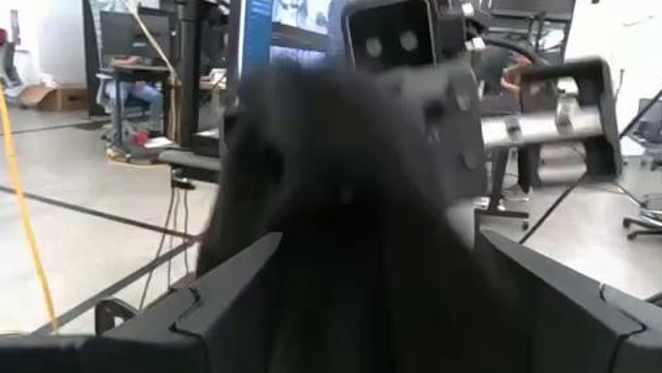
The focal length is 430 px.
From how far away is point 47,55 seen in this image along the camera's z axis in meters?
5.496

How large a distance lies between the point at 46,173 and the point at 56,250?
1.708 meters

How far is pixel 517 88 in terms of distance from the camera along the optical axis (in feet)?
0.606

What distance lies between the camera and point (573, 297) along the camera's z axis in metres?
0.069

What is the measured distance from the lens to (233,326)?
69 millimetres

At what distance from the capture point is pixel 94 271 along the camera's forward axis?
2.494 metres

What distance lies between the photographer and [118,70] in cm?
424.5

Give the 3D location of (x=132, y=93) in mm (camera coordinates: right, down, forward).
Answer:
(-2088, -980, 4445)

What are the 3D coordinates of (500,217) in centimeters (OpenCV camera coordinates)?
(153.8, 28.4, 382.3)

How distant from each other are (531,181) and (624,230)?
4.497 meters

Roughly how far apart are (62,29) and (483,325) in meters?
6.758

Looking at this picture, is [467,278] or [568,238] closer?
[467,278]

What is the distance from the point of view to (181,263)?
2704mm

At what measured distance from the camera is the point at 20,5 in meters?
5.243

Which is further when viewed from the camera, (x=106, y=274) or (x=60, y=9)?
(x=60, y=9)

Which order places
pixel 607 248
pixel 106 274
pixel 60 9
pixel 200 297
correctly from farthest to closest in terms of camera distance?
pixel 60 9 → pixel 607 248 → pixel 106 274 → pixel 200 297

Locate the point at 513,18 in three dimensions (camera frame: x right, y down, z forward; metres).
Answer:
(2.275, -2.088, 5.141)

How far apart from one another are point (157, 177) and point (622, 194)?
519.6 cm

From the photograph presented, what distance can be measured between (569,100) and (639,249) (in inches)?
163.17

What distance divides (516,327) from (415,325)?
0.021 meters

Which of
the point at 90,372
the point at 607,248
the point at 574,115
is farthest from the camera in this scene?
the point at 607,248

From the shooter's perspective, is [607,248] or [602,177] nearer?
[602,177]

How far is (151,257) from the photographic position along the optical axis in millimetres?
2722
